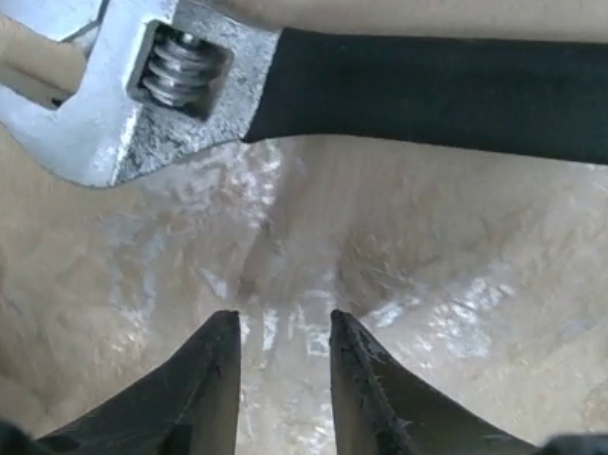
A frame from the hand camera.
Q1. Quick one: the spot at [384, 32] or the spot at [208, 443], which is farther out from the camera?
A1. The spot at [384, 32]

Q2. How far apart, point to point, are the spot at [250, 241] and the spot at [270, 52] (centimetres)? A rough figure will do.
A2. 4 cm

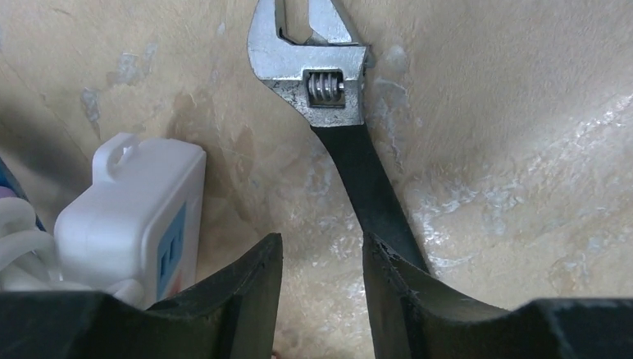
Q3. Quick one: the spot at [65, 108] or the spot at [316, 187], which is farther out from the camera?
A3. The spot at [65, 108]

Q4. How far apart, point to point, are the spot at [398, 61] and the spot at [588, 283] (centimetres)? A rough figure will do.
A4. 12 cm

